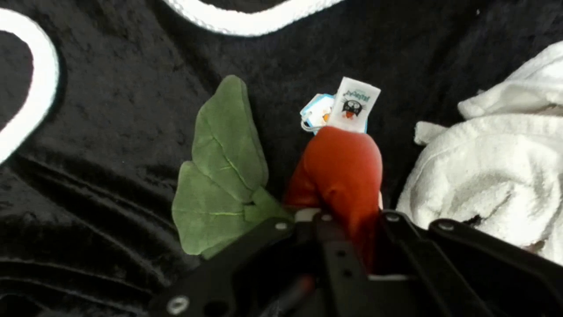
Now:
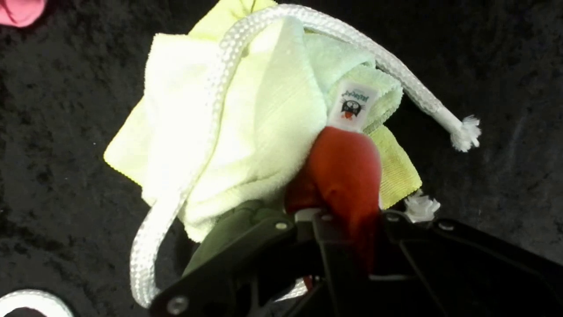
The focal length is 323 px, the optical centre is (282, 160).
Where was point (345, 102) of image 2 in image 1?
moved
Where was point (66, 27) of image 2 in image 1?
out of view
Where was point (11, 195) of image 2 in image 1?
out of view
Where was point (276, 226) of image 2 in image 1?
on the gripper
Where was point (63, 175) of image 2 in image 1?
out of view
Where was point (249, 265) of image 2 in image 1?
on the gripper
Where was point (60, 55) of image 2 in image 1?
out of view
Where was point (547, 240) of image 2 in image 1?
out of view
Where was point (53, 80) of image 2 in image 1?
out of view
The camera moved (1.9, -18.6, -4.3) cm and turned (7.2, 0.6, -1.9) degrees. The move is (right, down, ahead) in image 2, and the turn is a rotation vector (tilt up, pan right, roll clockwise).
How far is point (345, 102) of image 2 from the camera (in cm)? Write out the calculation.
Same point in image 1: it moved, so can't triangulate
Depth ≈ 16.7 cm
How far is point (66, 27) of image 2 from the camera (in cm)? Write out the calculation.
Same point in image 1: out of view, so can't triangulate
Depth ≈ 24.4 cm
